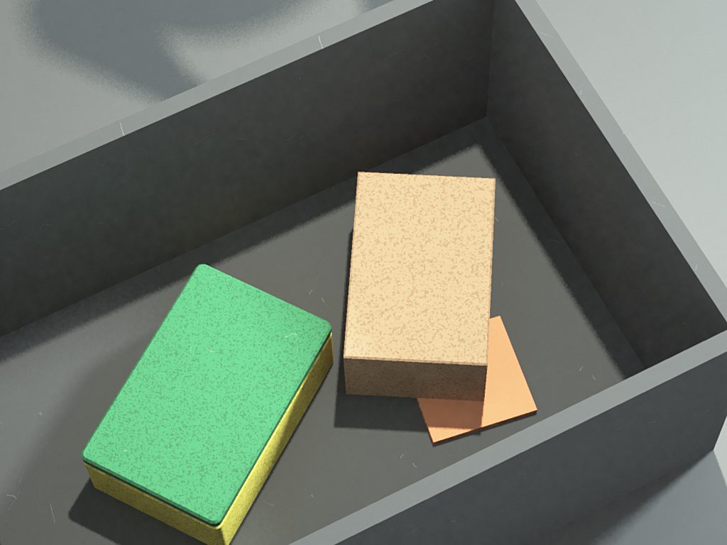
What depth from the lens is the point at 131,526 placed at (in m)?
0.82

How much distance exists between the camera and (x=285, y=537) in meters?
0.82

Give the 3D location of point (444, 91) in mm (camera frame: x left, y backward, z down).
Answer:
(-37, -870, -82)

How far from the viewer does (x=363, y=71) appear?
2.695 feet

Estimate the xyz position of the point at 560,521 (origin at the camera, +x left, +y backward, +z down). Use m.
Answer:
(-0.083, -0.815, 0.105)

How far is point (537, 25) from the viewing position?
0.79m

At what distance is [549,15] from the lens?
93.9cm

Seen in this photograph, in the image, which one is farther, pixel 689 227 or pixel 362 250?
pixel 689 227

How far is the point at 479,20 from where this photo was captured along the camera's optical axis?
2.732 feet

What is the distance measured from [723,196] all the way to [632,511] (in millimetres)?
161

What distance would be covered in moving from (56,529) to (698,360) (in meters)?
0.29

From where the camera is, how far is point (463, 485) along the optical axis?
2.330 ft

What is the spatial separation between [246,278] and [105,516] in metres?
0.13

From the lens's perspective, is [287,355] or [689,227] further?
[689,227]

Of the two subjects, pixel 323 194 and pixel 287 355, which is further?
pixel 323 194

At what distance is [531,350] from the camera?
2.810 ft

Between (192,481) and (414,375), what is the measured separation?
0.346 ft
